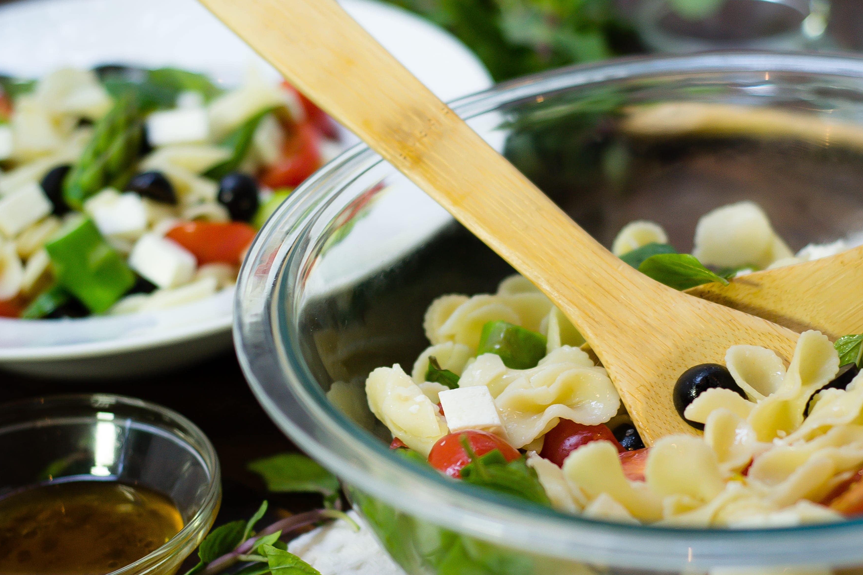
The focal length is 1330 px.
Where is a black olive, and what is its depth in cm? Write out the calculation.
Position in the image: (701, 384)
Endpoints: (675, 402), (728, 370)
Apparent size = √((728 − 675)² + (402 − 370)²) = 62 px
True size ≈ 2.0 cm
Distance from the camera = focal length × true size / apparent size = 1330 × 2.0 / 62 = 42.9 cm
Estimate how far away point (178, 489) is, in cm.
49.6
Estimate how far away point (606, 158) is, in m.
0.58
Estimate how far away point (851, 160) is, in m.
0.55
